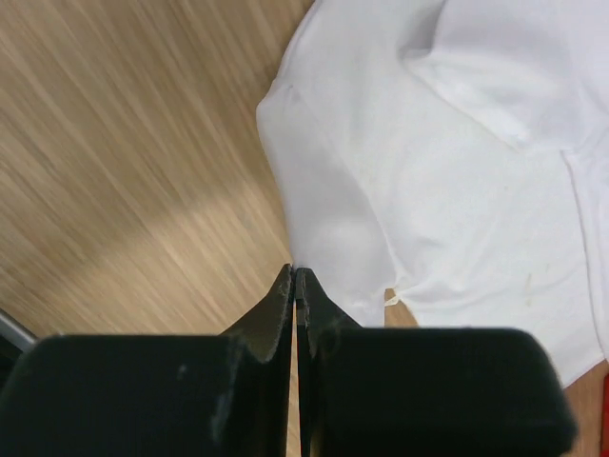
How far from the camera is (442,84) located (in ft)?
0.812

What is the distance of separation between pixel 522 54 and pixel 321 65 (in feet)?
0.491

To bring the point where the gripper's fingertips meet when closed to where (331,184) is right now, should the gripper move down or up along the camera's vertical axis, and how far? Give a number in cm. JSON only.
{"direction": "up", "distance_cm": 4.9}

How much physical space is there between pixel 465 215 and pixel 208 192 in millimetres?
205

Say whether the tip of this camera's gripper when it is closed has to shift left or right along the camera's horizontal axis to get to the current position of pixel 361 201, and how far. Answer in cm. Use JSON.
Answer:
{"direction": "right", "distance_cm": 4.3}

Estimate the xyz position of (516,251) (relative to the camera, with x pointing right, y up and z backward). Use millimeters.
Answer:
(195, -20, -342)

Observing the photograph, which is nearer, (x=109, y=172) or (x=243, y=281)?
(x=109, y=172)

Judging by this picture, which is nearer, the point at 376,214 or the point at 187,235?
the point at 187,235

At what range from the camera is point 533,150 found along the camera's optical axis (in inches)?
11.71

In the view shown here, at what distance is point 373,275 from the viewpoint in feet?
0.950

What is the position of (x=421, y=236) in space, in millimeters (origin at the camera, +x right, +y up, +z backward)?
(93, -5, -299)

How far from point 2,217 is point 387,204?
0.238 m

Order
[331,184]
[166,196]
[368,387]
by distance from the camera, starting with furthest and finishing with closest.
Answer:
[331,184]
[166,196]
[368,387]

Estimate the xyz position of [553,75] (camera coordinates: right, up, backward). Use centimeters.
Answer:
(18.3, 11.4, -27.3)

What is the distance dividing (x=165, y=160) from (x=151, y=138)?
1.4 cm

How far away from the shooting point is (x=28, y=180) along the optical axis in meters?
0.198

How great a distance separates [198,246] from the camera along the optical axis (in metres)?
0.244

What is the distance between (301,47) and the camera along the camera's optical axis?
21.1 centimetres

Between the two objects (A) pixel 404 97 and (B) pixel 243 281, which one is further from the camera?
(B) pixel 243 281

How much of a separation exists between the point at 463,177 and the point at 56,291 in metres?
0.293

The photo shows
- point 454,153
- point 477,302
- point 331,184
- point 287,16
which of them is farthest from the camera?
point 477,302

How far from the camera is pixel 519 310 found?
382 millimetres

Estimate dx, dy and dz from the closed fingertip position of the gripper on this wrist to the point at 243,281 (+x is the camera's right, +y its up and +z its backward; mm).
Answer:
(-41, -18, -116)

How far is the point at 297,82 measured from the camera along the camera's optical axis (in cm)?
21.9

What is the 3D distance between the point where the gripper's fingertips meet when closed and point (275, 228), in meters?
0.109

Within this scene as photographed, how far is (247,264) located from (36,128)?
14.3 cm

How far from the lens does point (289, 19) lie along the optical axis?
204 mm
